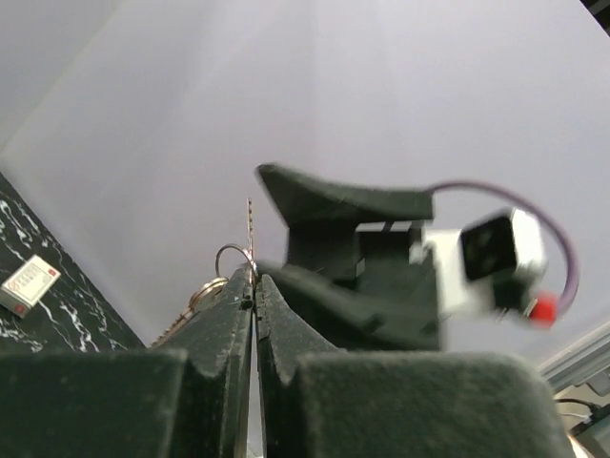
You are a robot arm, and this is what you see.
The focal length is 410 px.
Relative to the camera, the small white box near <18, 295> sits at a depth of 64 cm.
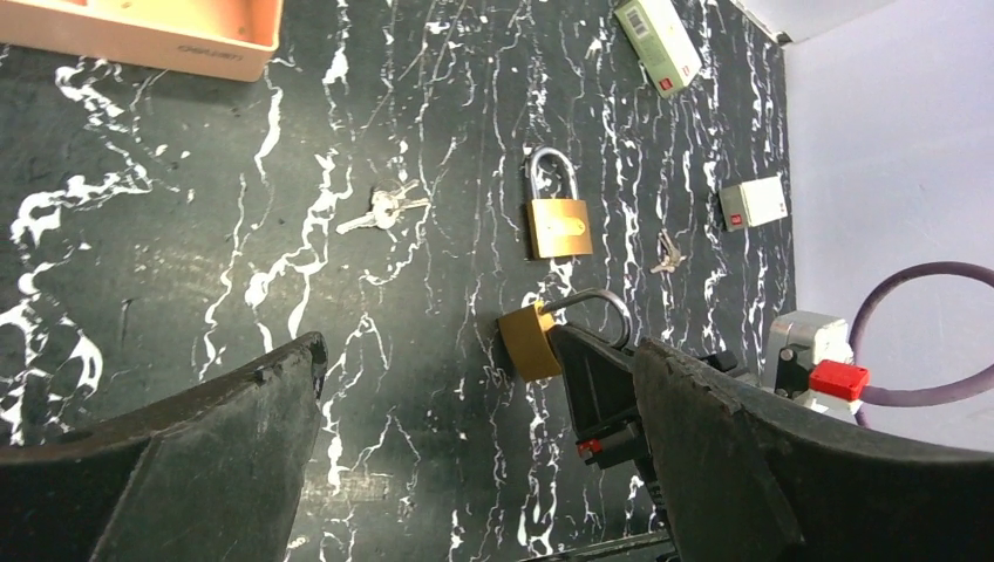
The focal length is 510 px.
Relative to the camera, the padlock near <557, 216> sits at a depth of 44 cm.
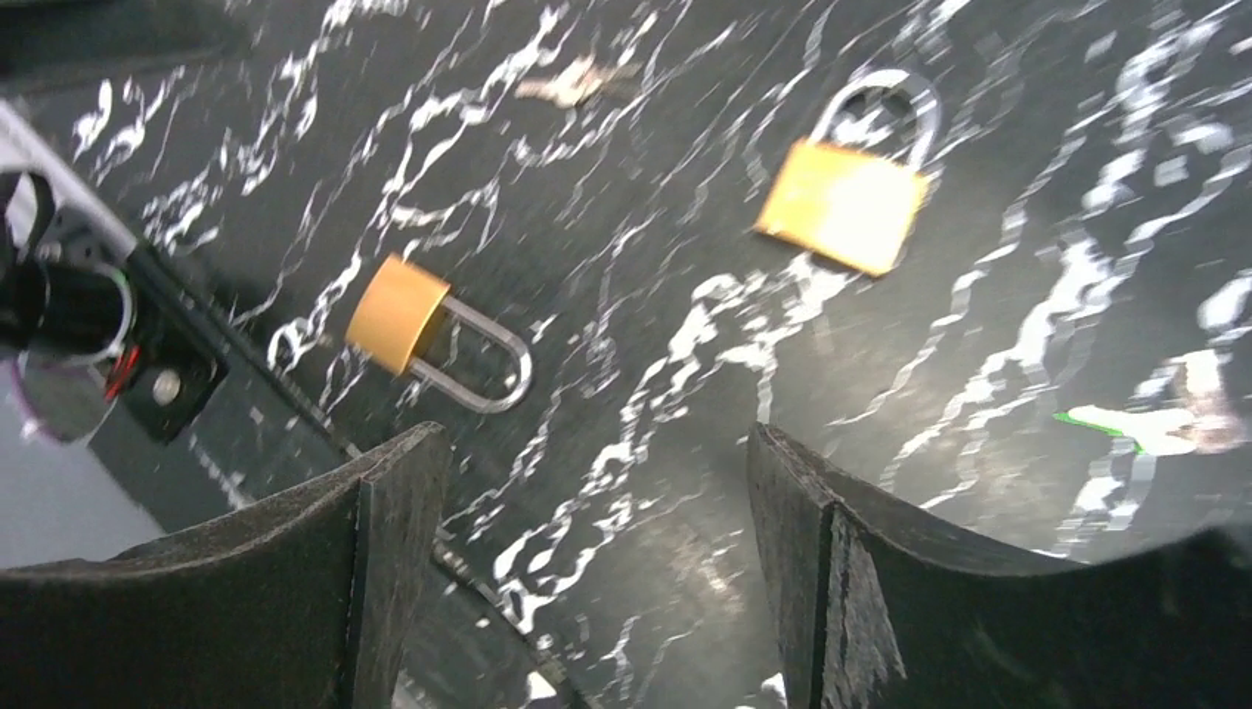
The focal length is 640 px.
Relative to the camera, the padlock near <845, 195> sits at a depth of 31 cm.
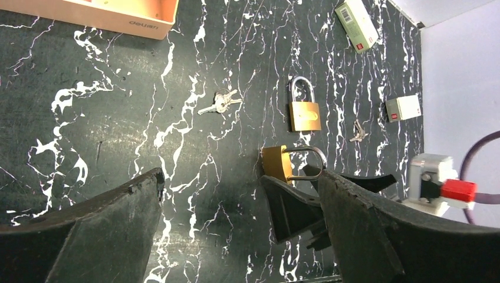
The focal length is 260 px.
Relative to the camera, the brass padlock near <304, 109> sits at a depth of 44 cm.
